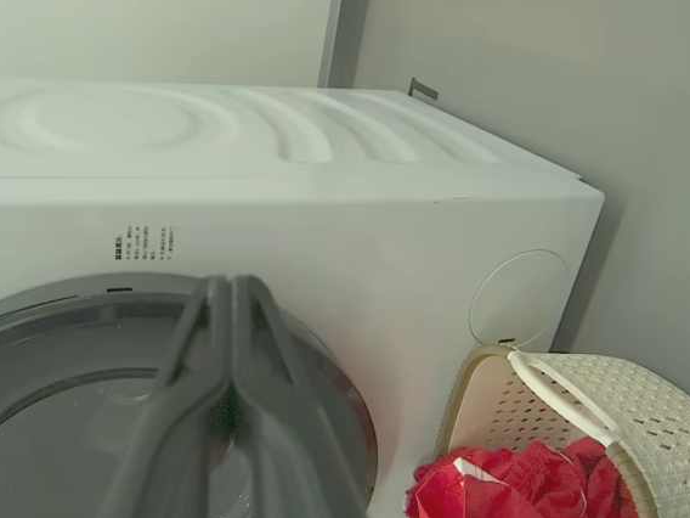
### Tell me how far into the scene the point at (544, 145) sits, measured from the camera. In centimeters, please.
70.3 cm

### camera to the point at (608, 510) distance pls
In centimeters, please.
50.9 cm

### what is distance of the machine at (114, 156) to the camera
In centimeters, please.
49.4 cm

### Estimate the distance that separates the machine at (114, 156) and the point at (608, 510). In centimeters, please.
49.7 cm

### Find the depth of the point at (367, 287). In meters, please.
0.496 m

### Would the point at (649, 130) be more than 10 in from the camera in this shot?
yes

